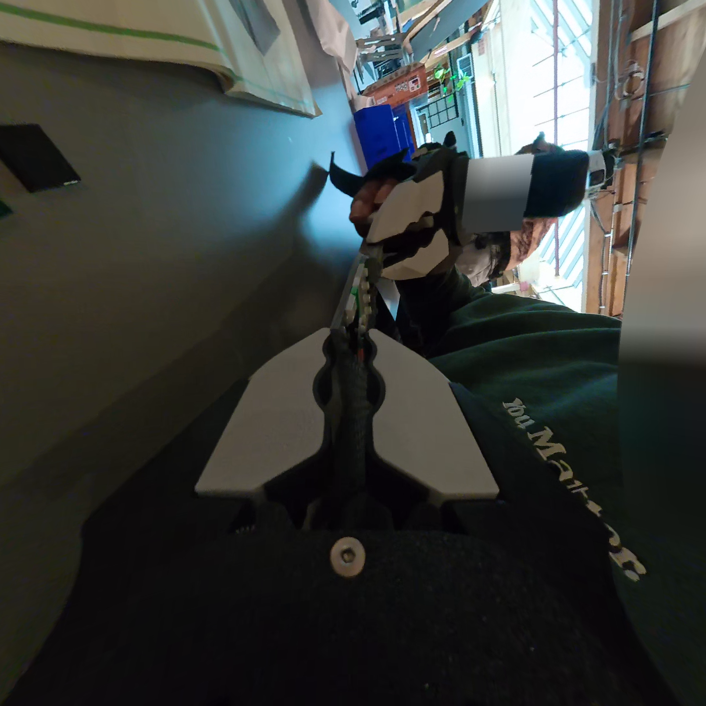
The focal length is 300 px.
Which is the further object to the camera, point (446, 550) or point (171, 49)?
point (171, 49)

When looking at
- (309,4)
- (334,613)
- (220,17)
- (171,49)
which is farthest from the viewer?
(309,4)

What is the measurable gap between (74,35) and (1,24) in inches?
0.83

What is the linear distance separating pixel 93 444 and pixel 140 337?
3.9 centimetres

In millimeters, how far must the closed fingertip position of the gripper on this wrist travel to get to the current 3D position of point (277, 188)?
152

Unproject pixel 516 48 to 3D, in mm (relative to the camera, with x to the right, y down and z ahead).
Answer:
(2582, -4813, 4680)

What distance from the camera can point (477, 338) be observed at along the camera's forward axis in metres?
0.39

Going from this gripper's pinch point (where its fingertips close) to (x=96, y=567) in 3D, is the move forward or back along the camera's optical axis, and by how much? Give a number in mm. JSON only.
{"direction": "back", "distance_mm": 93}

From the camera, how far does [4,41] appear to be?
0.288 ft

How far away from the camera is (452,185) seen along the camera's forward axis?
241mm

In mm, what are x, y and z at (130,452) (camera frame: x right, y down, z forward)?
(-75, 34, 100)

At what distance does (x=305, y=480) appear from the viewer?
68mm

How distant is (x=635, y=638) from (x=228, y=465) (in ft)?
0.25

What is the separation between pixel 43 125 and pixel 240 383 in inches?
4.04

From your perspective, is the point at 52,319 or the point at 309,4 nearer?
the point at 52,319

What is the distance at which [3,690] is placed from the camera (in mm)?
68

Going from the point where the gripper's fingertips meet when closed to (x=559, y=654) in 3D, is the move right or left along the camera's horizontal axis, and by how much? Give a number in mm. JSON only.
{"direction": "right", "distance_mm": 29}

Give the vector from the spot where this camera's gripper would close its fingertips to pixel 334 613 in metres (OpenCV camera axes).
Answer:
(-0.001, 0.047, -0.101)

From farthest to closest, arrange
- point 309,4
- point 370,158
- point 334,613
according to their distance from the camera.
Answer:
point 370,158, point 309,4, point 334,613

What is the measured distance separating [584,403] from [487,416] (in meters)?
0.23

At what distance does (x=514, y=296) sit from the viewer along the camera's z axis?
43.4 cm

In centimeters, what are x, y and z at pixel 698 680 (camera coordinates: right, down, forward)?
(15.2, 14.5, 13.1)

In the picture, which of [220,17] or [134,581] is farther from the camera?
[220,17]

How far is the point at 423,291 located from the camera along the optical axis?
414 millimetres

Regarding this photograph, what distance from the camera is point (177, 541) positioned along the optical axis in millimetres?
54

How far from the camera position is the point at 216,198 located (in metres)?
0.16

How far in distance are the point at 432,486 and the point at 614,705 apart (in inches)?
1.37
